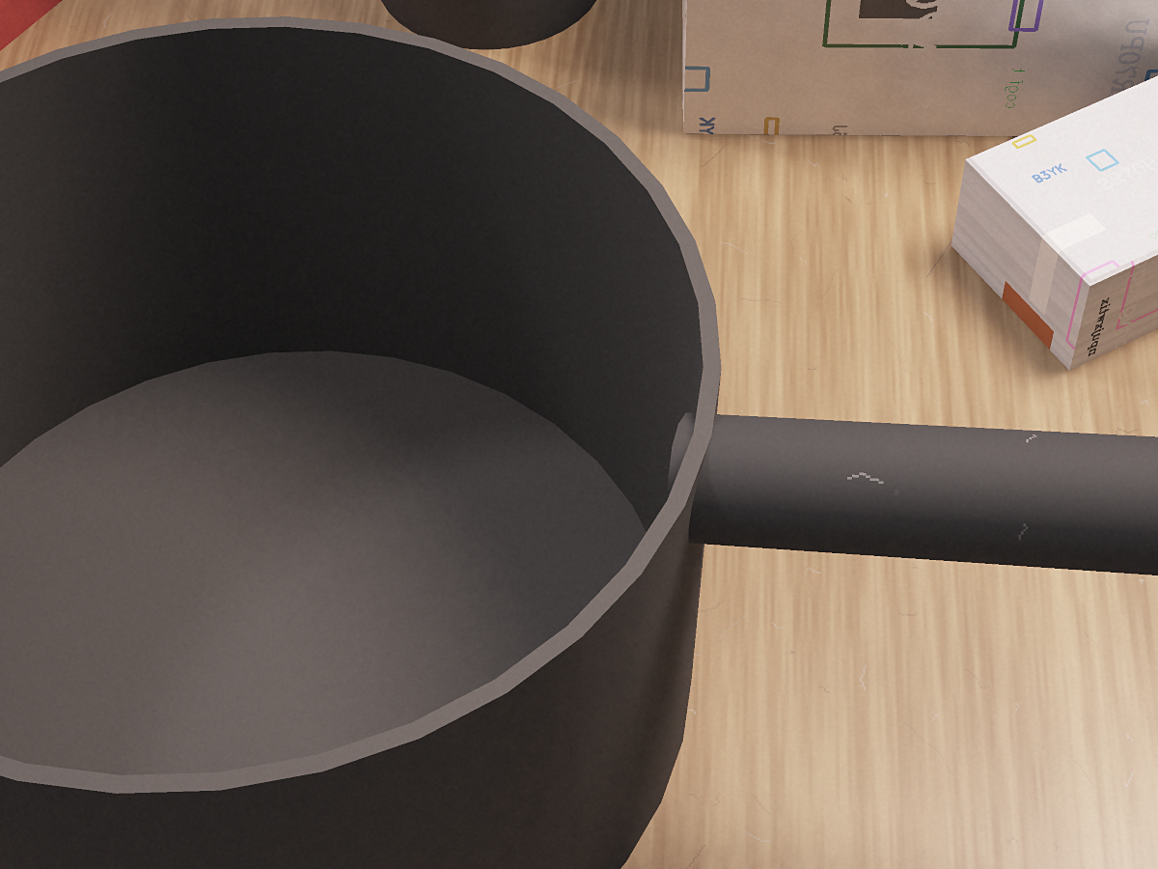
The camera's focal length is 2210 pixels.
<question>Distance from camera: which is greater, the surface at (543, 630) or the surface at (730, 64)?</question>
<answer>The surface at (730, 64)</answer>
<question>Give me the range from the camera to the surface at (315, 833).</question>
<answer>Around 33.3cm</answer>
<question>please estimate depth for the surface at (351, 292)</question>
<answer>Around 47.6cm</answer>
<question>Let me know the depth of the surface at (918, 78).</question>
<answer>Around 52.3cm</answer>
